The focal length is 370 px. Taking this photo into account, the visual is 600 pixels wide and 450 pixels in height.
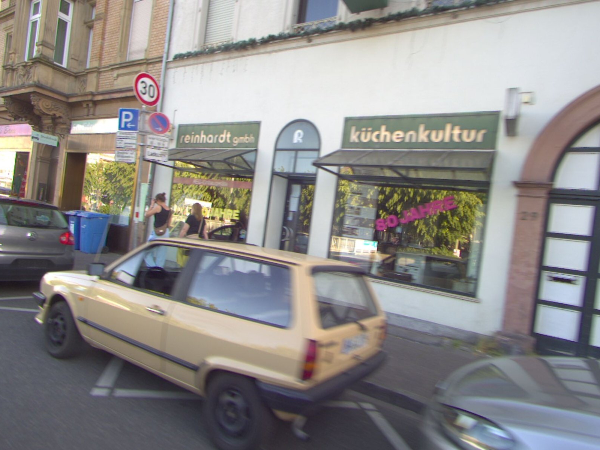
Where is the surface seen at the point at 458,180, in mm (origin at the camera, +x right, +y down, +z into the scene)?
(2579, -699, 5961)

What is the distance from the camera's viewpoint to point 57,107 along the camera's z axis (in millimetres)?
12135

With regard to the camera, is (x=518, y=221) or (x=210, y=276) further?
(x=518, y=221)

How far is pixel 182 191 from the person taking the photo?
9941mm

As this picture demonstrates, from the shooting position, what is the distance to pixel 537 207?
17.5ft

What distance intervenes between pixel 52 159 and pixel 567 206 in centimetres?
1543

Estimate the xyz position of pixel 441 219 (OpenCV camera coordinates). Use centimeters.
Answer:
(442, -18, 1142)

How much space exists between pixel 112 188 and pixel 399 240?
11024mm

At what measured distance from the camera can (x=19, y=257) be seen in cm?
570

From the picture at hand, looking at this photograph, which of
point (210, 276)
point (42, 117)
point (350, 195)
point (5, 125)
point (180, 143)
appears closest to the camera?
point (210, 276)

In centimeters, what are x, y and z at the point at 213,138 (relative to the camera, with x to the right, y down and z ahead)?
(-207, -199, 896)

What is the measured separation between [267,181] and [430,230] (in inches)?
240

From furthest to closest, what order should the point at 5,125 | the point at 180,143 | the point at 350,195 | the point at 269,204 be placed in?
the point at 5,125
the point at 180,143
the point at 269,204
the point at 350,195

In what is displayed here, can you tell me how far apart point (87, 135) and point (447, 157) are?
10894 mm

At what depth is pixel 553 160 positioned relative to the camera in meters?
5.26

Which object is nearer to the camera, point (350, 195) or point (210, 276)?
point (210, 276)

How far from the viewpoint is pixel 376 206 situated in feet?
23.9

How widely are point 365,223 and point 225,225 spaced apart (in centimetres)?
525

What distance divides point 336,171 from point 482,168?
284 centimetres

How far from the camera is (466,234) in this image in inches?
433

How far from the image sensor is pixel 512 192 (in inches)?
219

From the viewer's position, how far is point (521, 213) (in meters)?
5.43

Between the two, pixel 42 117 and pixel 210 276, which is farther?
pixel 42 117
